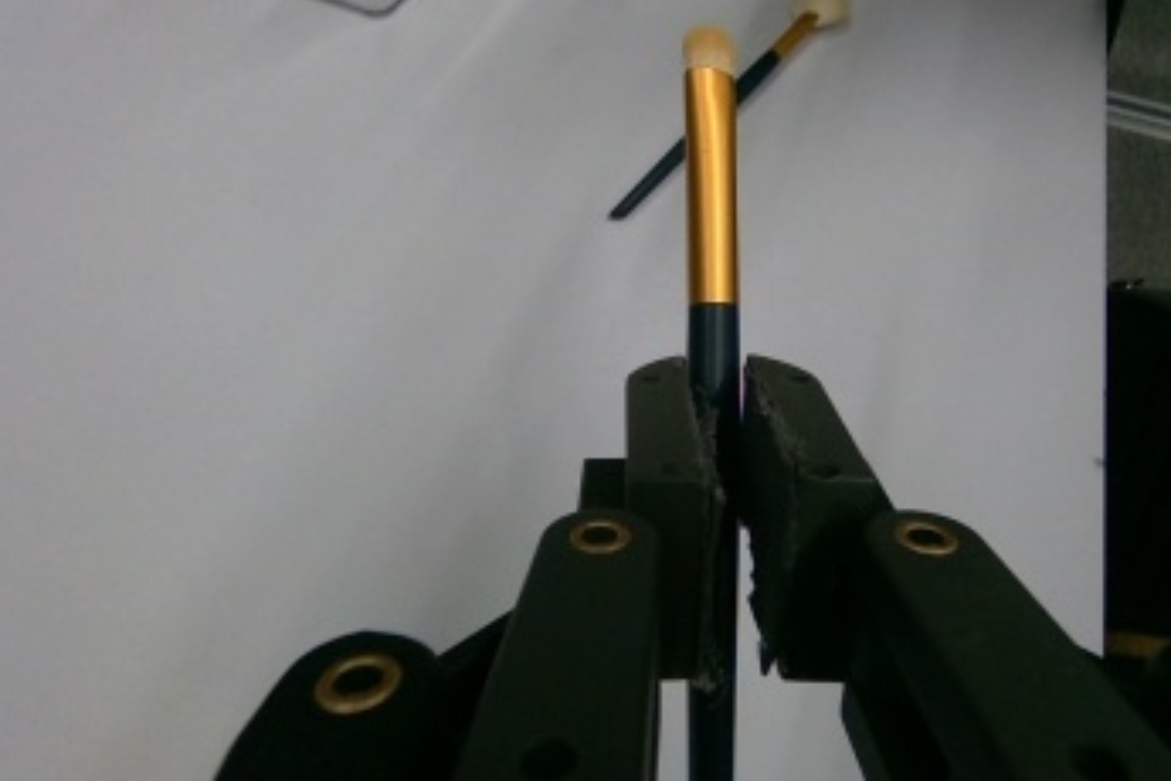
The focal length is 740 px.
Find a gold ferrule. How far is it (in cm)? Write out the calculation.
Location: (707, 83)
Endpoints: (711, 69), (711, 300)
Apparent size = 300 - 69 = 231 px
Physical size ≈ 2.9 cm
Distance = focal length · physical size / apparent size = 740 · 2.9 / 231 = 9.3 cm
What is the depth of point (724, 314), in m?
0.090
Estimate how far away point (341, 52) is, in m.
0.304
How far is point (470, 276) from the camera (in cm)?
25.1
